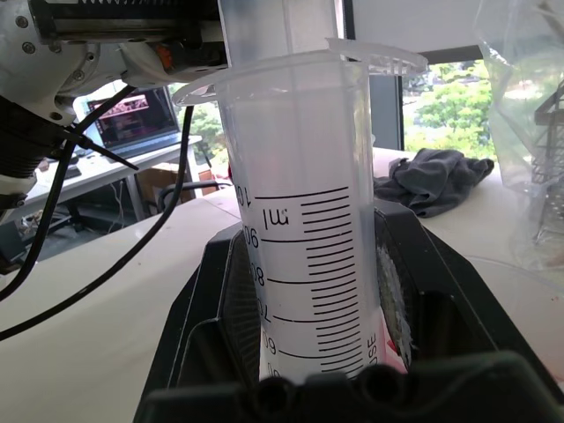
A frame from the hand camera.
the marked barrel at (303, 263) distance from lens (centimeters): 8
the spot at pixel (453, 372) distance from lens (centimeters): 6
the spot at pixel (390, 59) distance from lens (centimeters): 7
the spot at pixel (520, 373) distance from lens (centimeters): 5
